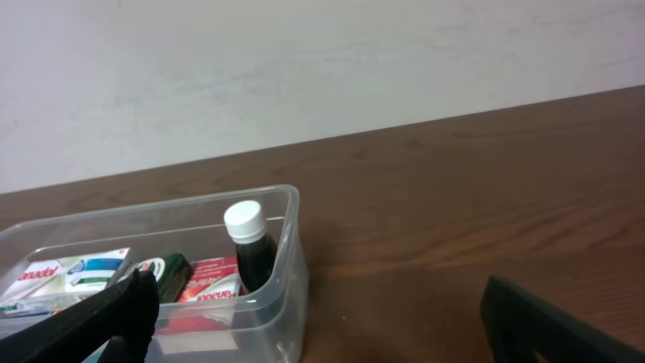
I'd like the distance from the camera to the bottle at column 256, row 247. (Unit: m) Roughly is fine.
0.24
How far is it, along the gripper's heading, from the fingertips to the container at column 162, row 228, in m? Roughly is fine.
0.20
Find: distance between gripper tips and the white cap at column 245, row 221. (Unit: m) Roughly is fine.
0.15
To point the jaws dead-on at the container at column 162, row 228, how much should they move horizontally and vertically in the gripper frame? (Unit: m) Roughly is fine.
0.16 left, then 0.11 down
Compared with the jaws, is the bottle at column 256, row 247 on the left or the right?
left
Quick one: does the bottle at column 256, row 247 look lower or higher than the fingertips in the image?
higher
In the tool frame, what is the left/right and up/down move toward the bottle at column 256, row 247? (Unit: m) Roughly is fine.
0.05 left, then 0.08 down
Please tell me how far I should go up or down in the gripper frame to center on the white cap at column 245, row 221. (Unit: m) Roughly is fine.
0.05 down
